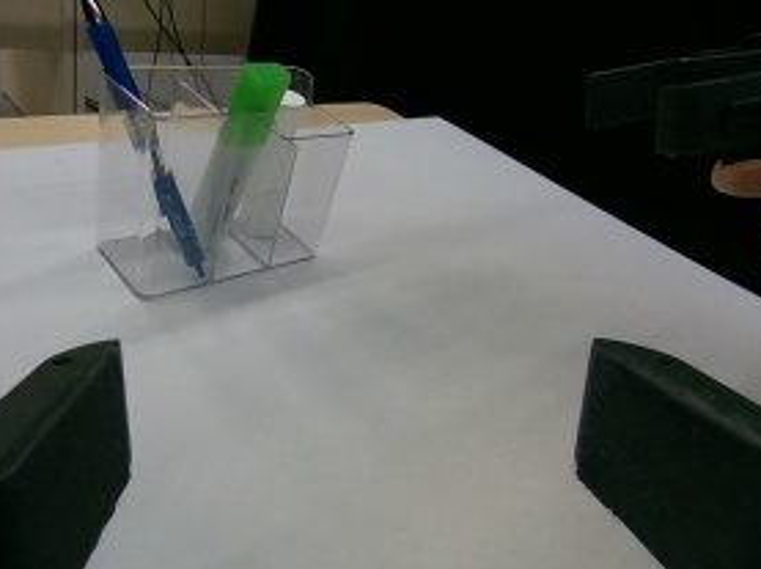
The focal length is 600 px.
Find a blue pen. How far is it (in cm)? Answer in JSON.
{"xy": [144, 136], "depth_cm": 27.0}
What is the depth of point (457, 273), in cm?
42.3
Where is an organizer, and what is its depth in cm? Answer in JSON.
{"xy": [254, 193], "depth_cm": 31.8}
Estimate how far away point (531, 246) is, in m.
0.49
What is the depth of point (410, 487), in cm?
26.3
